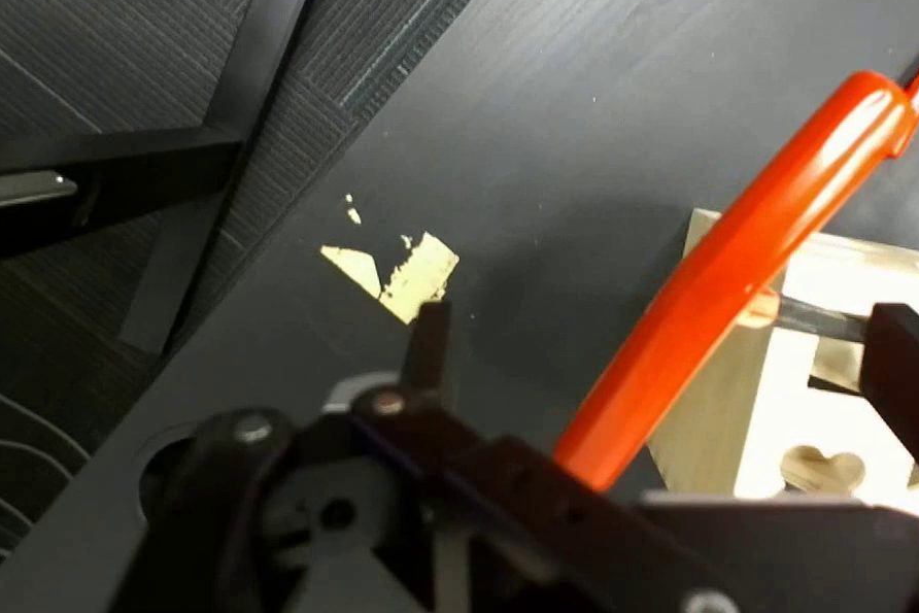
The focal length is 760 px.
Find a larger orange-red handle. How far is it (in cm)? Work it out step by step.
Position in the image: (727, 282)
Edge pixels: (726, 210), (786, 263)
Span in pixels = sqrt((786 - 726)**2 + (263 - 210)**2) = 80 px
True span ~ 1.9 cm
Distance = focal length * true span / span in pixels = 760 * 1.9 / 80 = 18.1 cm
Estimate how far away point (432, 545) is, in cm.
9.8
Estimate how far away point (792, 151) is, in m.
0.181
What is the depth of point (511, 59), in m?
0.413
